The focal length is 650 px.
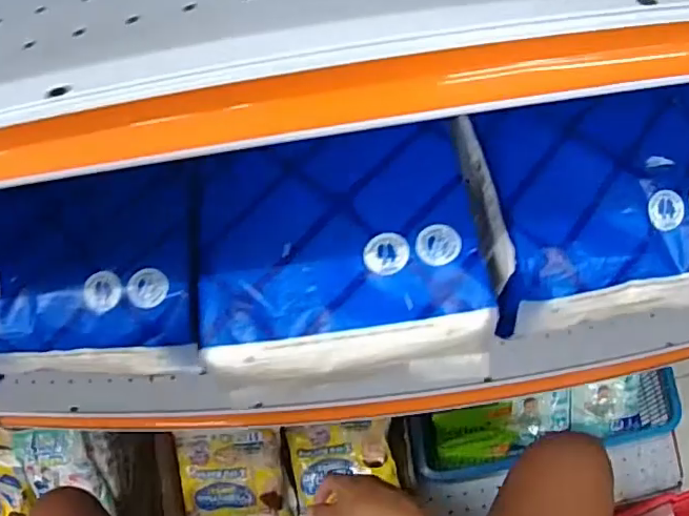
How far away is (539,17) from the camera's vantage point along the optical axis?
8.79 inches

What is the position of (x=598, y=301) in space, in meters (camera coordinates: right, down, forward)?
(0.145, 0.028, 0.349)

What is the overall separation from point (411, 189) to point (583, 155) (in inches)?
4.18

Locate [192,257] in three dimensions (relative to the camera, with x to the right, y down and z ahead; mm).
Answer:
(-86, 1, 360)

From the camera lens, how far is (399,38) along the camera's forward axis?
224mm

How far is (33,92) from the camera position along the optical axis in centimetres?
23.0

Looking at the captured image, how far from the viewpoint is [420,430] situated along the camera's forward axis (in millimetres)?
842

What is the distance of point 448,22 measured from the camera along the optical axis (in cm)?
22.6

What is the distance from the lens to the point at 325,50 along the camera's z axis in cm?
22.5

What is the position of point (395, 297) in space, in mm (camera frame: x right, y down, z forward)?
(27, 22, 347)

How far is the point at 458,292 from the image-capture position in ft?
1.126

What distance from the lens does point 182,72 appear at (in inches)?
8.89

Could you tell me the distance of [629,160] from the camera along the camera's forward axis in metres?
0.360
